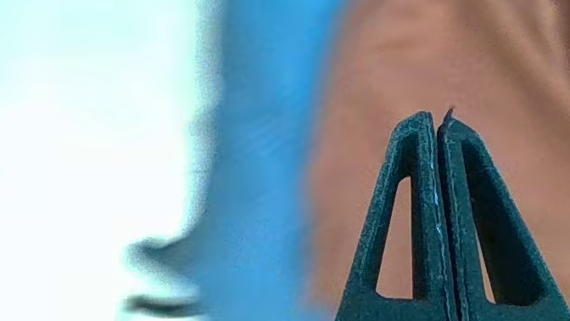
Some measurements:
- the surface at [336, 35] distance from lens (centimeters): 41
- range the surface at [451, 92] to the surface at [310, 23] (centimeters): 12
- the surface at [310, 23] depth (from camera) (centimeters): 41
- spatial distance the surface at [336, 35] to the surface at [322, 92] (centimeters): 4
- Euclidean distance the surface at [494, 35] to the surface at [309, 51] (centimeters): 14
- the surface at [322, 92] range from camera (centimeters): 42
- the surface at [304, 29] z distance from camera (centimeters): 41
